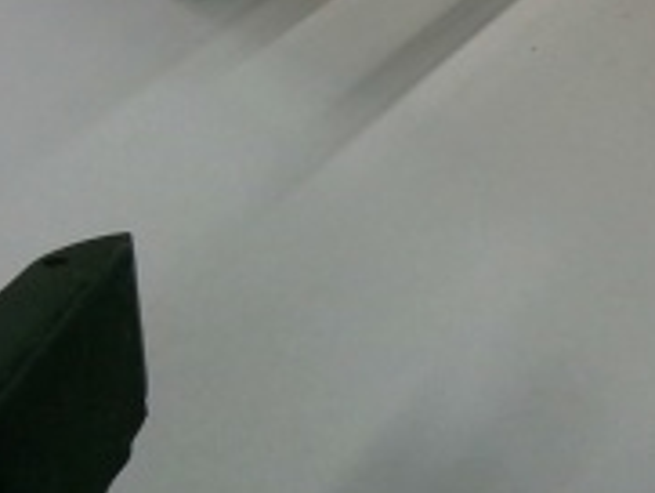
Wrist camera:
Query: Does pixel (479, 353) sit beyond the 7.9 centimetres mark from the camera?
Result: yes
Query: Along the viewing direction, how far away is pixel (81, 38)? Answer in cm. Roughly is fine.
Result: approx. 22 centimetres
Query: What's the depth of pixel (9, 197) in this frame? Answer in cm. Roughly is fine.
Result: approx. 19 centimetres
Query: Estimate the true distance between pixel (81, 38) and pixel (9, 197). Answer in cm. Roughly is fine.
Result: approx. 6 centimetres
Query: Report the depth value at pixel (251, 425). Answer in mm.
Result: approx. 156 millimetres
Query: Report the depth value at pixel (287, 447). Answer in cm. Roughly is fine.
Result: approx. 15 centimetres
